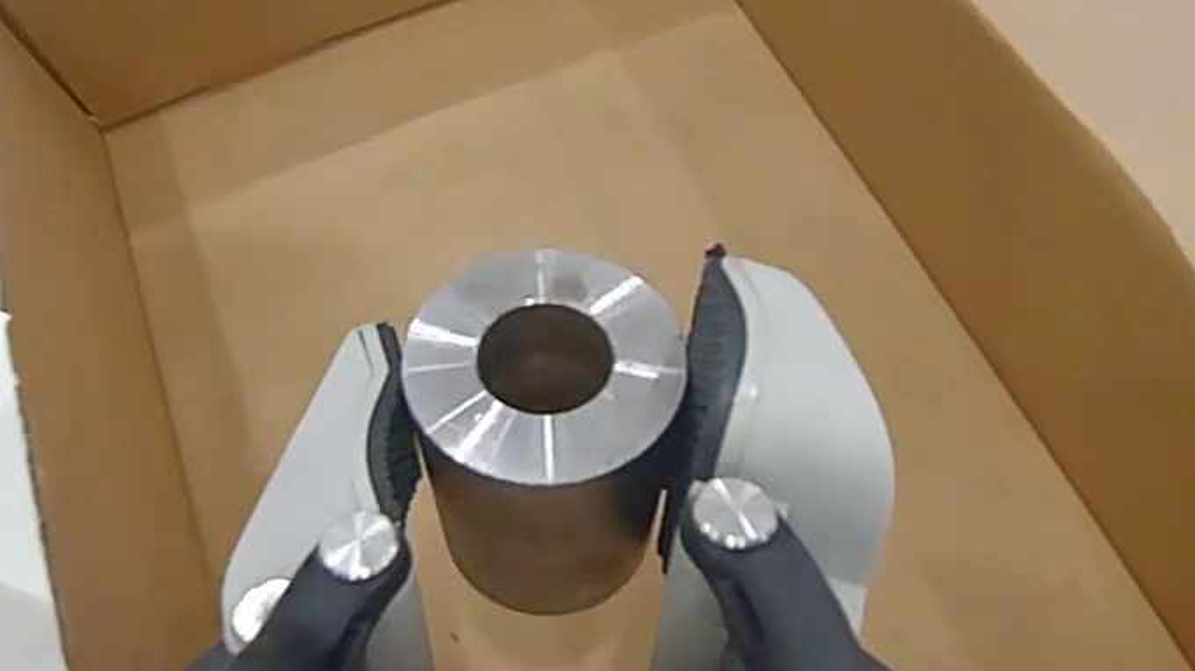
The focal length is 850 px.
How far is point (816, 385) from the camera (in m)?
0.102
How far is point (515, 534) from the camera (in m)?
0.114
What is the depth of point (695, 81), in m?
0.252
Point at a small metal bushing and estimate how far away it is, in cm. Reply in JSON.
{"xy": [561, 527], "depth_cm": 11.2}
